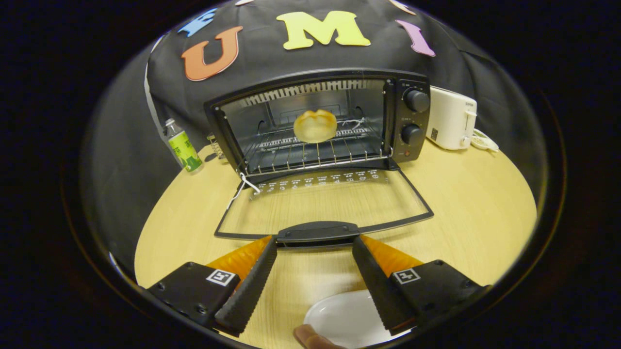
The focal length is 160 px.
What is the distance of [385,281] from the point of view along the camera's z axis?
6.6cm

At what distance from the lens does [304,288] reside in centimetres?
14.1

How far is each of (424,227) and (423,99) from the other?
20.6 cm

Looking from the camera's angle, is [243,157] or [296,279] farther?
[243,157]

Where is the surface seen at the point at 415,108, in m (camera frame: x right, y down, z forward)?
(0.140, -0.116, 0.166)

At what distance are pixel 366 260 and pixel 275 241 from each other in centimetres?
8.8

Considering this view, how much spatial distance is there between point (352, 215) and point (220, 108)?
0.842ft

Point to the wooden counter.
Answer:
(475, 203)

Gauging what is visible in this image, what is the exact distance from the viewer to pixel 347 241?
5.68 inches

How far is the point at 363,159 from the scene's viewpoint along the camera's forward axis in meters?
0.241

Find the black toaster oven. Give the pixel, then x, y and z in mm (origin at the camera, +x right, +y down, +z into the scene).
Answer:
[412, 145], at (155, -64, 212)

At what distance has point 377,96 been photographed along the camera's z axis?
0.198 meters

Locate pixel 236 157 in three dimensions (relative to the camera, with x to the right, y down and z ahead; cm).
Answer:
(-12.3, -4.3, 22.7)

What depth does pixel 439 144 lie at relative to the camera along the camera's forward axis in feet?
0.943

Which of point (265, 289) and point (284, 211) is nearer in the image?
point (265, 289)

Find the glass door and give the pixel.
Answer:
(325,203)

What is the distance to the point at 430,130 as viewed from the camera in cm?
29.9

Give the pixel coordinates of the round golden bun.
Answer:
[315,125]

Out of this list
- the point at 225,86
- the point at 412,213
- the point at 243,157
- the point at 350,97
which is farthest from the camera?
the point at 225,86

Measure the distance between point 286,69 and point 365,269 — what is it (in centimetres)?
64.4

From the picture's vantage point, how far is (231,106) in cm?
18.7
